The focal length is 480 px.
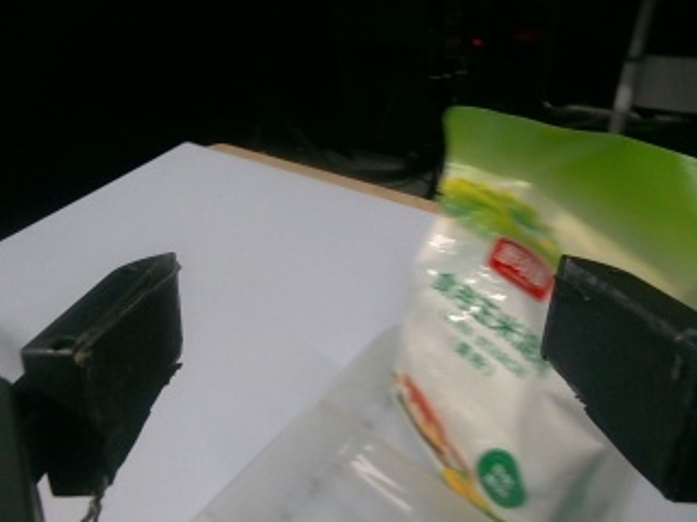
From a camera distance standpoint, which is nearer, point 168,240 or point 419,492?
point 419,492

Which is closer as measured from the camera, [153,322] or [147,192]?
[153,322]

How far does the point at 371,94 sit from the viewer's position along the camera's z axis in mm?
1686

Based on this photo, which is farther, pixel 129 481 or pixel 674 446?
pixel 129 481

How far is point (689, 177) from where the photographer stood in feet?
0.525

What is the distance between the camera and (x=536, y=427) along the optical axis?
0.195 m

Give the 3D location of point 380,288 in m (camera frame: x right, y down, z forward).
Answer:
(0.026, 0.024, 0.413)

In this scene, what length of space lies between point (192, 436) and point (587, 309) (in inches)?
11.69

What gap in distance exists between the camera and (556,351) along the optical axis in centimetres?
9.5

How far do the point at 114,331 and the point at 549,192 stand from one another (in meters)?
0.191

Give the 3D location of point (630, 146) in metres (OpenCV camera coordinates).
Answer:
(0.101, -0.041, 0.178)

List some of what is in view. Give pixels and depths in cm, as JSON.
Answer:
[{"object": "pouch", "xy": [497, 327], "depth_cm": 22.0}]

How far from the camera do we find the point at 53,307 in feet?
1.460

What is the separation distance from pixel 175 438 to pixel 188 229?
0.878 feet

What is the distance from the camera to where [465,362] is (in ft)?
0.754

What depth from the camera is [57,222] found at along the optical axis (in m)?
0.574

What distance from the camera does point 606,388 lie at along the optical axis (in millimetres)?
82

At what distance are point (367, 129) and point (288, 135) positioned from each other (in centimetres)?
30.1
